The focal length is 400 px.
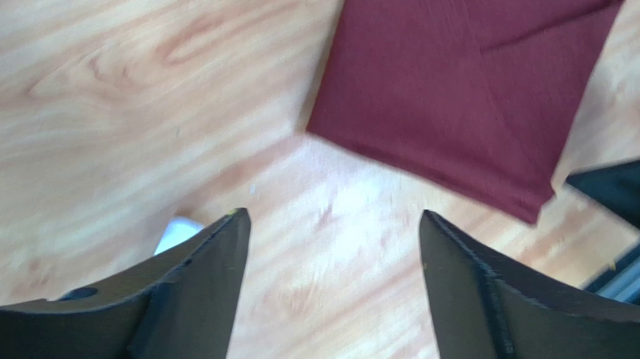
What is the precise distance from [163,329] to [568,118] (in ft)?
1.30

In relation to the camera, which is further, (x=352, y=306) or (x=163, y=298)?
(x=352, y=306)

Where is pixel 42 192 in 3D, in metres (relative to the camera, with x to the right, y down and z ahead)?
(-0.177, 0.008, 0.260)

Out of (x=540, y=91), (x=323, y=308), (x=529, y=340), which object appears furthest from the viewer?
(x=540, y=91)

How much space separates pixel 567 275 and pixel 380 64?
0.905 feet

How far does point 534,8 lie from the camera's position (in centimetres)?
34.0

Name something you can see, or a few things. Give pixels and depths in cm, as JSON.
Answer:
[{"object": "napkin", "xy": [473, 72], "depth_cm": 33.1}]

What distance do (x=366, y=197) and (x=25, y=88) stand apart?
0.789ft

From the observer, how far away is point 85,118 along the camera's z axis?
26.2 cm

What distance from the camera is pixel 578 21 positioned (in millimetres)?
352

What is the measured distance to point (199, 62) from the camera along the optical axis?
0.906 feet

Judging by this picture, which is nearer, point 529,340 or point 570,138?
point 529,340

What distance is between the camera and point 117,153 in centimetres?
26.9

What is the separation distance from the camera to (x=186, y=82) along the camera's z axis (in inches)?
10.84

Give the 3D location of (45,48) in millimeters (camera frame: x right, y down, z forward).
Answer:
(-171, -82, 252)

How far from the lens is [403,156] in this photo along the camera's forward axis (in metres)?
0.32

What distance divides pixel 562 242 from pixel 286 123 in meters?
0.29

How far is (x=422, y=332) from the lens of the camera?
344 millimetres
